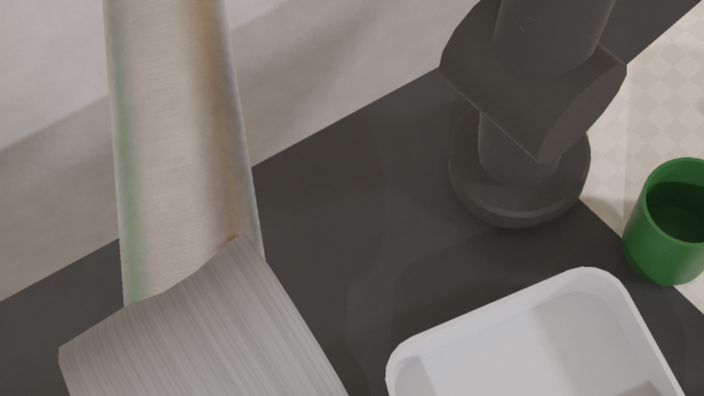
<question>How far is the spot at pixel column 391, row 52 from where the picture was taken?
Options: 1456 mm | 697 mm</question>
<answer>1456 mm</answer>
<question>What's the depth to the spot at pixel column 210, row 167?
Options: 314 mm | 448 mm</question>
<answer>448 mm</answer>
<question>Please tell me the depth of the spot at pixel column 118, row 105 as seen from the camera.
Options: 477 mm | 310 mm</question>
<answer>477 mm</answer>
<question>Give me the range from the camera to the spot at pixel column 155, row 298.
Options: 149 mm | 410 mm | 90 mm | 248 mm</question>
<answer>410 mm</answer>
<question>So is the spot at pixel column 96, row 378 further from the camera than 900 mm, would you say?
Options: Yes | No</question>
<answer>No</answer>
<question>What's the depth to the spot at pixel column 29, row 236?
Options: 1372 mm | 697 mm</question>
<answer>1372 mm</answer>
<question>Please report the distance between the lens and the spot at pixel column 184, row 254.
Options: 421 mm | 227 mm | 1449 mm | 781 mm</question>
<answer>421 mm</answer>
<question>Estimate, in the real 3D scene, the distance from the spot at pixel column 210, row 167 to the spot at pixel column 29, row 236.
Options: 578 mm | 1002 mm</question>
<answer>1002 mm</answer>
